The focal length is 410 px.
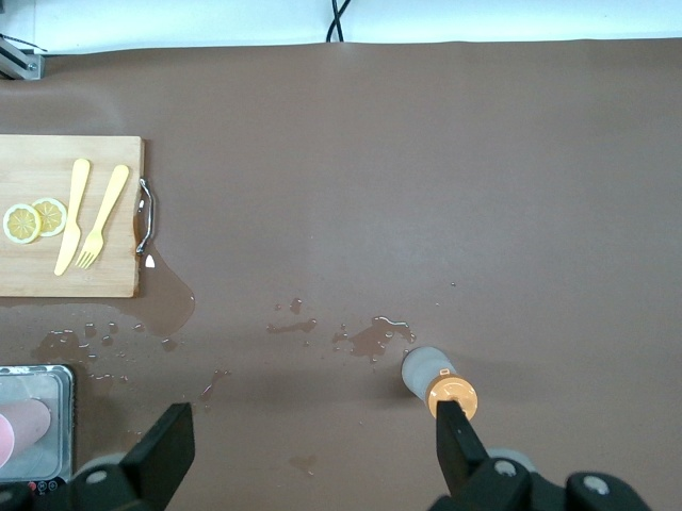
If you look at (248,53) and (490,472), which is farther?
(248,53)

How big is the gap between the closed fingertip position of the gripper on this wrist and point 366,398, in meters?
0.463

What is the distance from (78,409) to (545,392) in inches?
27.04

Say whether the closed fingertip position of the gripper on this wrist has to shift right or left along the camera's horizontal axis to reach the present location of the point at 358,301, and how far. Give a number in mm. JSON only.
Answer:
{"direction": "right", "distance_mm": 33}

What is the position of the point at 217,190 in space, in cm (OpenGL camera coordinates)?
(-19.0, 10.2, -62.3)

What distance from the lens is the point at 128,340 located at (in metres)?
0.609

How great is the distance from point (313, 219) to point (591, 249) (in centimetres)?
41.8

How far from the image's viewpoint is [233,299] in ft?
2.008

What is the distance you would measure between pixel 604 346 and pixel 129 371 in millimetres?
703

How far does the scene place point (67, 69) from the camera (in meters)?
0.637

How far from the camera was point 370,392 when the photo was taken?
0.601 metres

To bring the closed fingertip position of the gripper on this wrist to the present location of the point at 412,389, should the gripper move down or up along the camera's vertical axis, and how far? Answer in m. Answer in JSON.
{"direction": "down", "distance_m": 0.115}

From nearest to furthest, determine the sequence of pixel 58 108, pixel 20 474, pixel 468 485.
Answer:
pixel 468 485, pixel 20 474, pixel 58 108

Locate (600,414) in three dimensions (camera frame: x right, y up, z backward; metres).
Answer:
(0.375, -0.230, -0.596)

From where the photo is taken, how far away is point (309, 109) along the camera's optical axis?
62.9 cm

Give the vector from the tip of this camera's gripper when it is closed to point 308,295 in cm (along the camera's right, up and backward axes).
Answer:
(-4.1, 0.3, -44.7)

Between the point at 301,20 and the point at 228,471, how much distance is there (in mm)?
690

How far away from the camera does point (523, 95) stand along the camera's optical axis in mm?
627

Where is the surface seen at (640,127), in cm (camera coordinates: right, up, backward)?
(45.4, 19.9, -62.2)

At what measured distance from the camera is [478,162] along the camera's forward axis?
2.039 ft

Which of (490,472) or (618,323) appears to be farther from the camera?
(618,323)

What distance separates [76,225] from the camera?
0.598m

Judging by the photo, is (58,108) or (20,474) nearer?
(20,474)

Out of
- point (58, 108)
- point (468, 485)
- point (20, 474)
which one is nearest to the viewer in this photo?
point (468, 485)

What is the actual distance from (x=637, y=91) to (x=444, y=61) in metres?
0.298

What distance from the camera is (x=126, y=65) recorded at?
636mm

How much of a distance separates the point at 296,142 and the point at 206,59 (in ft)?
0.640
